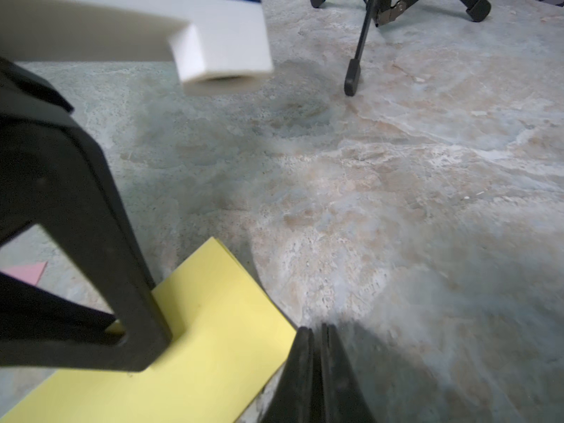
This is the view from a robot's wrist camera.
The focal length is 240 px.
**Please state the horizontal and vertical adjustment that aligns the gripper's axis with the pink paper at (33, 274). (Unit: meters) Digits only. Positive means right and up.**
-0.149, 0.003

**displacement to the yellow paper at (233, 333), fingertip origin, gripper axes
(Unit: meters) Digits only. Positive means right and up and forward.**
-0.034, 0.001, 0.003

**How far in front of the end effector tip, along its axis, is the pink paper at (33, 274) (meters)? Digits only.**
0.034

